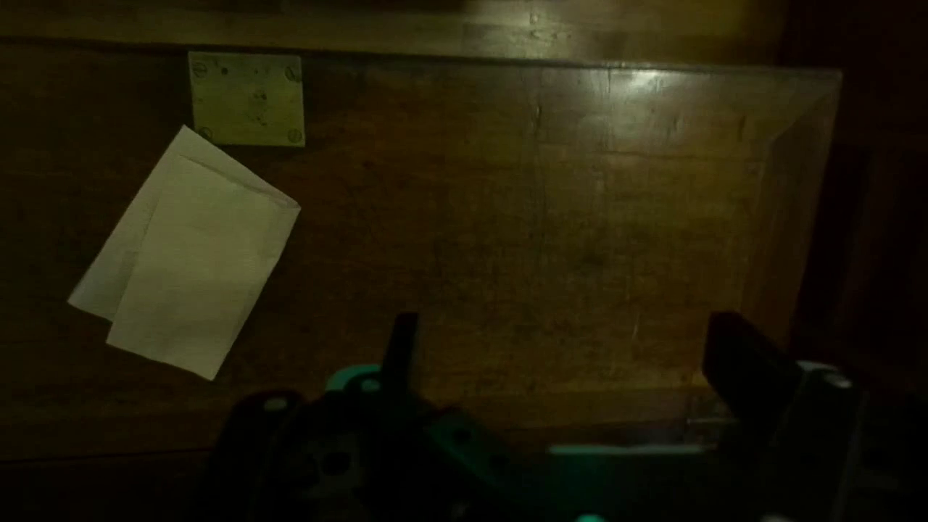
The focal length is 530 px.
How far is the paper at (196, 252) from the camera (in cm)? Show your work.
Actual size ≈ 18.2 cm
Opposite edges: (132, 351), (249, 172)
Size in the image = sqrt((249 - 132)^2 + (351 - 172)^2) = 214 px
Distance from the camera = focal length * actual size / size in the image = 530 * 18.2 / 214 = 45.1 cm
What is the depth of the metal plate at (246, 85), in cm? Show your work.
Actual size ≈ 8.0 cm
Opposite edges: (192, 97), (301, 101)
Size in the image = sqrt((301 - 192)^2 + (101 - 97)^2) = 109 px
Distance from the camera = focal length * actual size / size in the image = 530 * 8.0 / 109 = 38.9 cm
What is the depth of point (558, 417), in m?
0.522
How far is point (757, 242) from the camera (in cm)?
50.1
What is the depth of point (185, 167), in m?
0.406
